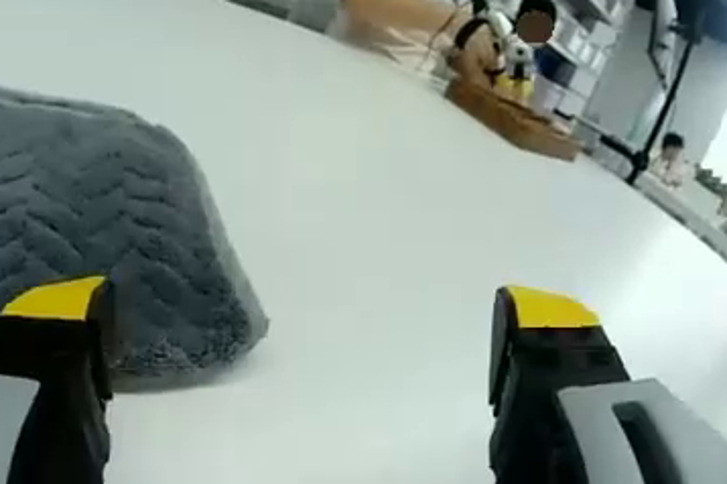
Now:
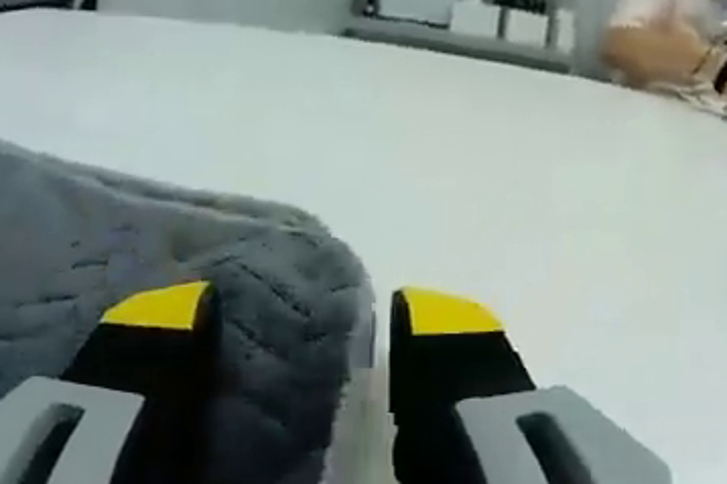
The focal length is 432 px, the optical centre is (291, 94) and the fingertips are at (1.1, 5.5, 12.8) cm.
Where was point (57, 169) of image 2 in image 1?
out of view
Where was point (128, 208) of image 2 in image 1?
[18, 113]
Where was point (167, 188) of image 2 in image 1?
[32, 95]
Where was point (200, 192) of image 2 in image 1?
[56, 98]
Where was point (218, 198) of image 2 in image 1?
[71, 102]
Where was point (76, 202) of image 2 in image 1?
out of view
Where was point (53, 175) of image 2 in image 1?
out of view
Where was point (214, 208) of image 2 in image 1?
[70, 108]
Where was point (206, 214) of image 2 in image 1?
[68, 114]
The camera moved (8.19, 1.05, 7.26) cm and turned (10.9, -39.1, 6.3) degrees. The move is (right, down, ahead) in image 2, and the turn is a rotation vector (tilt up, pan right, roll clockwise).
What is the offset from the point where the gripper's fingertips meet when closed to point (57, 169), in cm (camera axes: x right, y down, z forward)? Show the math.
Same point in image 1: out of view, so can't triangulate
Estimated depth ~ 18.3 cm
Right of the camera ~ -11.2 cm
Down from the camera ~ 3.6 cm
Offset = (right, down, depth) - fingertips = (-11.2, 3.6, 18.3) - (1.1, 5.5, 12.8) = (-12.3, -1.9, 5.5) cm
Between the fingers? no
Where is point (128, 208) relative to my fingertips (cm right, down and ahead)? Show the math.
Same point in image 1: (18, 113)
Lens distortion: too large to triangulate
Estimated depth ~ 16.2 cm
Right of the camera ~ -6.6 cm
Down from the camera ~ 4.6 cm
Offset = (right, down, depth) - fingertips = (-6.6, 4.6, 16.2) - (1.1, 5.5, 12.8) = (-7.7, -0.9, 3.4) cm
Between the fingers? no
